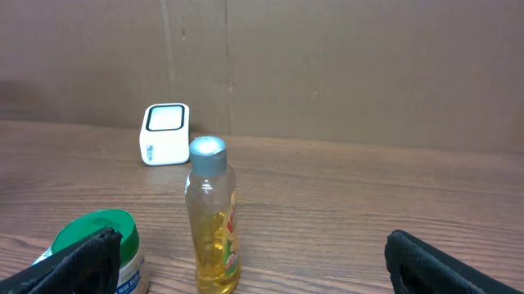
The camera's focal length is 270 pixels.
<question>How far is the yellow bottle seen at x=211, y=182 laterally from where the fingertips are?
(A) 4.1 centimetres left
(B) 4.1 centimetres right</question>
<answer>(A)</answer>
<question>Give the along-axis distance from the fingertip plane to the yellow bottle.
(A) 39.2 centimetres
(B) 12.0 centimetres
(C) 21.7 centimetres
(D) 70.8 centimetres</question>
<answer>(B)</answer>
